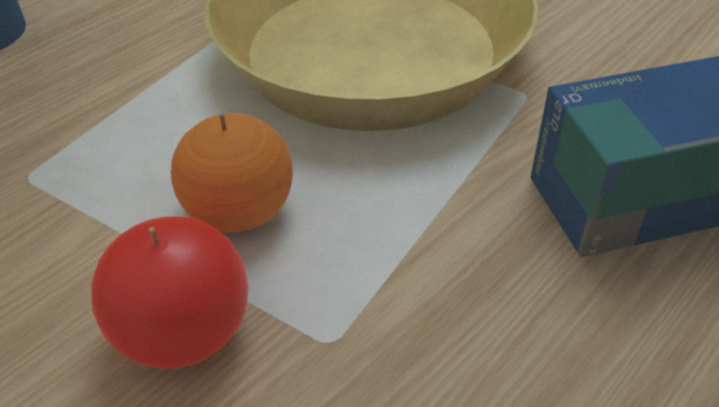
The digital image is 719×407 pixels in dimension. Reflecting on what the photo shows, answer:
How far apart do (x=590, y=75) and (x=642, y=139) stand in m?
0.17

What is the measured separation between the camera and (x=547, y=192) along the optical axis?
0.44 m

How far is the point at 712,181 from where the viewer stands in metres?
0.40

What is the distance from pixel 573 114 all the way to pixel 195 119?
258mm

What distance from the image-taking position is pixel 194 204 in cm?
40.0

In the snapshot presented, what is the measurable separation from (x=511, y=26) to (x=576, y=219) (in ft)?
0.63

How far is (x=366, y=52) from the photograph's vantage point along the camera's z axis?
55.8cm

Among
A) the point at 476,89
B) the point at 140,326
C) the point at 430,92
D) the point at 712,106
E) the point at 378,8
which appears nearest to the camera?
the point at 140,326

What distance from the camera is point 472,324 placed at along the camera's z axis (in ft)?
1.27

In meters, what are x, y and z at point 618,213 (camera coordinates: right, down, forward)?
(0.140, 0.005, 0.396)

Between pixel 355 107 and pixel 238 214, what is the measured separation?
11.1cm

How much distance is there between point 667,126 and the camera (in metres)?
0.39

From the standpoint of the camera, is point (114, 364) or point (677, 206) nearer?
point (114, 364)

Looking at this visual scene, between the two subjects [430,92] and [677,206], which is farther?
[430,92]

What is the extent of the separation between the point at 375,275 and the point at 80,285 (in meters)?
0.17

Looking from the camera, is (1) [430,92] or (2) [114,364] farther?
(1) [430,92]

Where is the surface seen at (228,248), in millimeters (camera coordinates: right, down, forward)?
(-63, 22, 354)

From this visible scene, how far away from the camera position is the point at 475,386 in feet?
1.18

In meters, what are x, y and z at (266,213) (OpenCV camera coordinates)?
(-0.052, 0.005, 0.411)

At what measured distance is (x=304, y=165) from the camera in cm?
47.5

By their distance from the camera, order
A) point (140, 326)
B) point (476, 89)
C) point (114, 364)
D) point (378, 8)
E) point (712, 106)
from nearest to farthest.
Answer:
point (140, 326)
point (114, 364)
point (712, 106)
point (476, 89)
point (378, 8)

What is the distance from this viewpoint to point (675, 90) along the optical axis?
408 mm

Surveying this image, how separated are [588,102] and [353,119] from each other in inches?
5.97
